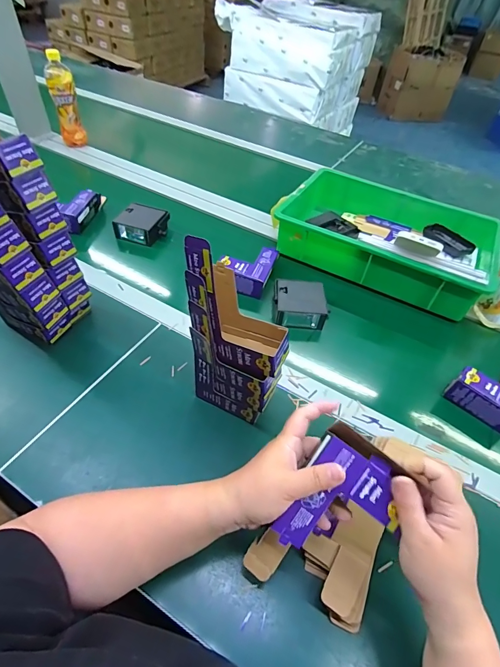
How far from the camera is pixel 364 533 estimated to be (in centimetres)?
40.9

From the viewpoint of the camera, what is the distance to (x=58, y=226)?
0.489 meters

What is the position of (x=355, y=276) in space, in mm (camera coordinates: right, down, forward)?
(203, -109, 696)

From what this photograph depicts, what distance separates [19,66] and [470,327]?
126.0 cm

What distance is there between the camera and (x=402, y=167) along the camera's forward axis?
113.2 centimetres

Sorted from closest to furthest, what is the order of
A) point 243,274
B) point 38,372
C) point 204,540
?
point 204,540 → point 38,372 → point 243,274

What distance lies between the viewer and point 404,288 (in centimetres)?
66.7

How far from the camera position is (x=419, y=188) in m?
1.019

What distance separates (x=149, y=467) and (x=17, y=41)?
111.7 centimetres

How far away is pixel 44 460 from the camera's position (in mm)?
454

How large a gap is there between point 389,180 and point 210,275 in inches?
35.09

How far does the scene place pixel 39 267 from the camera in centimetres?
48.3

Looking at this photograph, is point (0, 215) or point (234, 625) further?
point (0, 215)

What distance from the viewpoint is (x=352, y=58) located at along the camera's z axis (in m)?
1.776

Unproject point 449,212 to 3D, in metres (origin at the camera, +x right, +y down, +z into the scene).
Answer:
(0.436, -0.264, 0.788)

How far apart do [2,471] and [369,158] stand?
1.214m

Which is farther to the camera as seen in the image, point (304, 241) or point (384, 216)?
point (384, 216)

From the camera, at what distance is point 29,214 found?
1.474 feet

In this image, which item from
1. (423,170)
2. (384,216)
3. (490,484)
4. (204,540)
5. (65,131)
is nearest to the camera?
(204,540)

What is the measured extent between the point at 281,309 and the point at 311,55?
1605mm

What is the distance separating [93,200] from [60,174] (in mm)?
395

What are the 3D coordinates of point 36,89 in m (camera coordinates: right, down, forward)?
(-0.591, -0.675, 0.999)

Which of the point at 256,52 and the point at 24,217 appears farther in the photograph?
the point at 256,52
